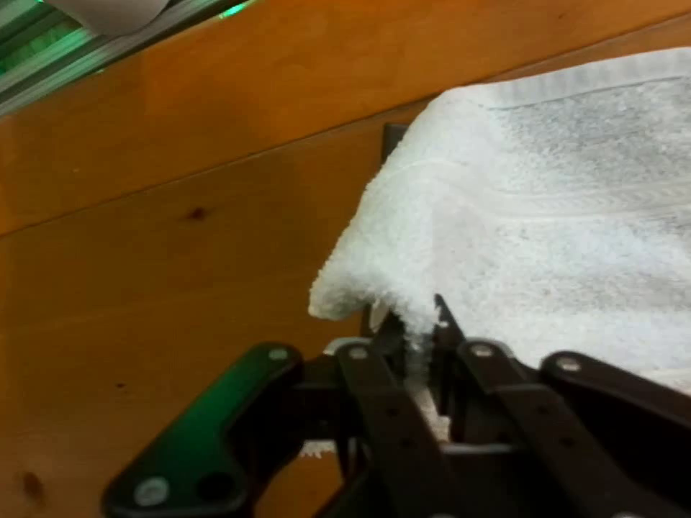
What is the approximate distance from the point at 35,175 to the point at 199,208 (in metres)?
0.144

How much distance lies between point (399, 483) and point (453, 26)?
245mm

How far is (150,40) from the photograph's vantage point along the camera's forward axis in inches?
17.06

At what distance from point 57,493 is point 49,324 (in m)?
0.159

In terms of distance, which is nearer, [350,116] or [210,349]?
[350,116]

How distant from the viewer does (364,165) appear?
0.969ft

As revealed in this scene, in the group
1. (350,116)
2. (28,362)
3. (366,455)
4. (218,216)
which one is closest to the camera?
(366,455)

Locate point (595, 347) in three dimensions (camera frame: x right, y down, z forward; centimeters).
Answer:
(10.7, 3.8, 23.2)

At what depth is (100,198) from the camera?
14.34 inches

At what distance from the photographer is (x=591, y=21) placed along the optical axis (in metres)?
0.247

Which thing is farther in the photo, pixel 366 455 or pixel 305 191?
pixel 305 191

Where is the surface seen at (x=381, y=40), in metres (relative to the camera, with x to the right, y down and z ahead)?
(0.019, -0.115, 0.280)

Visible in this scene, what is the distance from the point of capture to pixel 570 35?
9.87 inches

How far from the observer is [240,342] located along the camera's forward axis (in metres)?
0.348

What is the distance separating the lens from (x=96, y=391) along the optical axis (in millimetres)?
403

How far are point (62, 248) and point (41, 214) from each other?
31mm

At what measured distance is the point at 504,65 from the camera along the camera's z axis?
26.2cm

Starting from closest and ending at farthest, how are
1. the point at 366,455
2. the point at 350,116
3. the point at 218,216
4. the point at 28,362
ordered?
the point at 366,455
the point at 350,116
the point at 218,216
the point at 28,362

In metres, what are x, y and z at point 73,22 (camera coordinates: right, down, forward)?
(-0.247, -0.215, 0.471)

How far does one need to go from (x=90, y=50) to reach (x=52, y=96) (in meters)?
0.119

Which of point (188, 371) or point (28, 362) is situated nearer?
point (188, 371)

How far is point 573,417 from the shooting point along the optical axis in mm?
98
